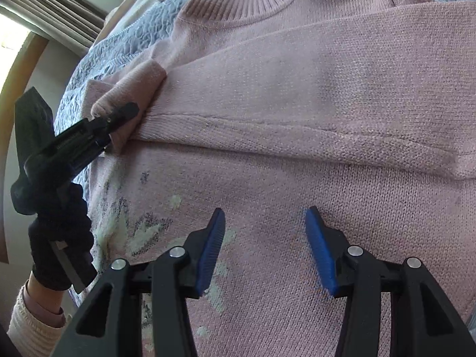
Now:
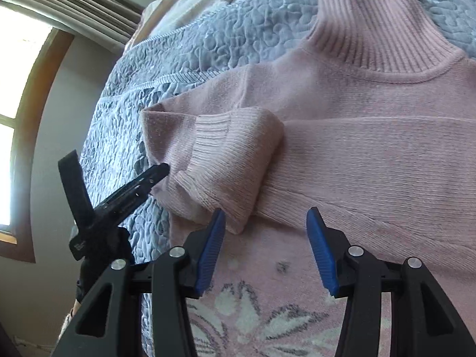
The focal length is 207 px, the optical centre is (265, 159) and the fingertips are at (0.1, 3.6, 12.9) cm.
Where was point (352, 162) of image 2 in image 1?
[199, 82]
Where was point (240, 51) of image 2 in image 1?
[157, 35]
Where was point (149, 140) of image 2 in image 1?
[87, 107]
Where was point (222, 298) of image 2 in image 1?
[109, 218]
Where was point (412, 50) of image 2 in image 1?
out of view
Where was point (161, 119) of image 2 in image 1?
[95, 85]
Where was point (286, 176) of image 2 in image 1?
[158, 106]
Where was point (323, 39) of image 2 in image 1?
[192, 7]
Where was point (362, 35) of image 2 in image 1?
out of view
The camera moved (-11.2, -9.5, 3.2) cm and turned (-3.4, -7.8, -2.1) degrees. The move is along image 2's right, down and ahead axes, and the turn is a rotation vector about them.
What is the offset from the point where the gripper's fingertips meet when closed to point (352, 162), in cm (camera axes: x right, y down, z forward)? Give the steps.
Match in image 1: (199, 82)
Lens distortion: too large to triangulate
Depth ≈ 16.6 cm
Right of the camera ≈ 7.4 cm
Down from the camera ≈ 0.3 cm
From the fingertips = (right, down, depth) - fingertips = (7.4, 0.3, 16.6) - (0.1, 3.6, 12.9) = (7.3, -3.3, 3.7) cm
If I closed now, would that point be between the fingertips? no
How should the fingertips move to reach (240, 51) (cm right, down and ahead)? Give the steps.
Match in image 1: (157, 35)
Lens distortion: too large to triangulate
Depth ≈ 26.7 cm
Right of the camera ≈ -3.6 cm
Down from the camera ≈ -15.5 cm
From the fingertips = (right, down, depth) - fingertips = (-3.6, -15.5, 26.7) - (0.1, 3.6, 12.9) = (-3.7, -19.1, 13.8) cm
If I closed now, would that point be between the fingertips? no
